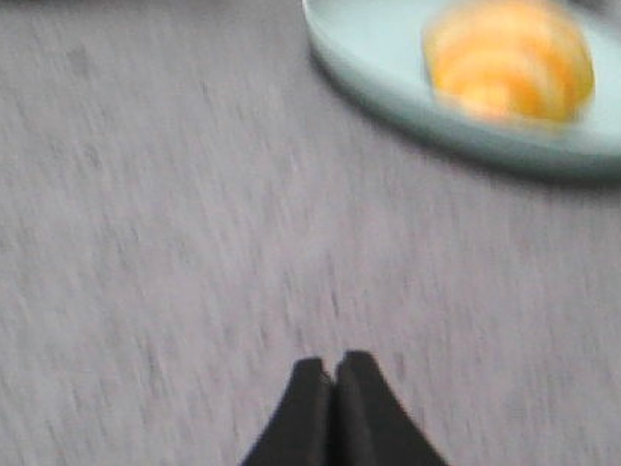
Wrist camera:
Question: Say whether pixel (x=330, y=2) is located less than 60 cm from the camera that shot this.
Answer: yes

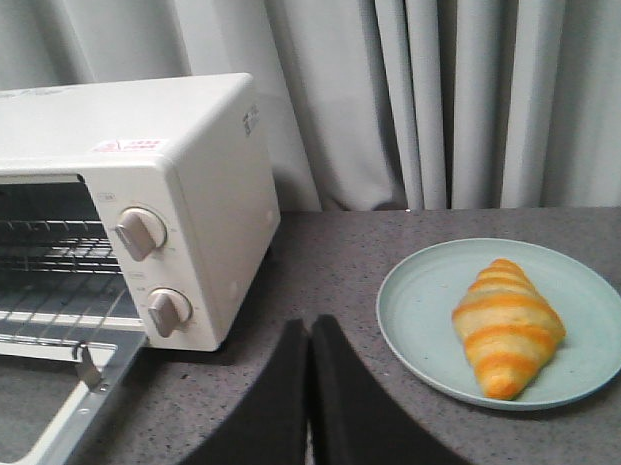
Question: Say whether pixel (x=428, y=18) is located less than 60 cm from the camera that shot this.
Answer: yes

